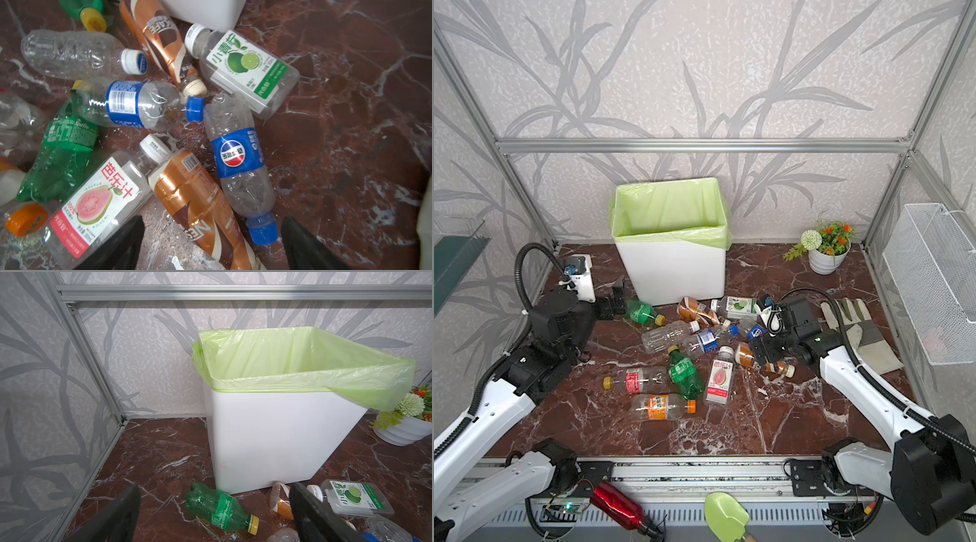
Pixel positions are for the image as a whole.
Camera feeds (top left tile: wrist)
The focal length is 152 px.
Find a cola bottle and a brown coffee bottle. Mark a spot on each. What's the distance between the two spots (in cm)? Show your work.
Cola bottle: pixel (238, 159), depth ≈ 15.8 cm
Brown coffee bottle: pixel (193, 198), depth ≈ 14.9 cm
Gap in the image plane ≈ 5.7 cm
Depth gap = 15.8 − 14.9 = 0.9 cm
Distance = √(gap in the image plane² + depth gap²) = √(5.7² + 0.9²) = 5.8 cm
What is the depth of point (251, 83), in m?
0.190
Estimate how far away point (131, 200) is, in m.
0.170
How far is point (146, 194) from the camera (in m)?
0.178
